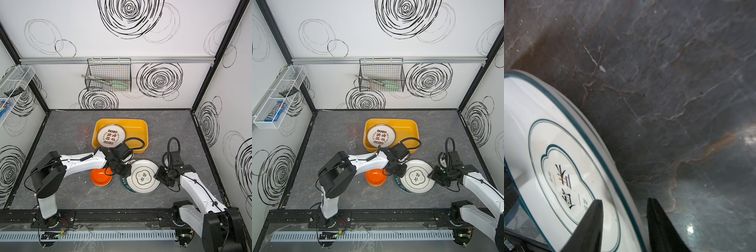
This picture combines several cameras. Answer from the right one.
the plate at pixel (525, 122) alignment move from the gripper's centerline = 9.6 centimeters to the left; 2.7 centimeters up
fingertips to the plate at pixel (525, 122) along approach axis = 6.6 centimeters
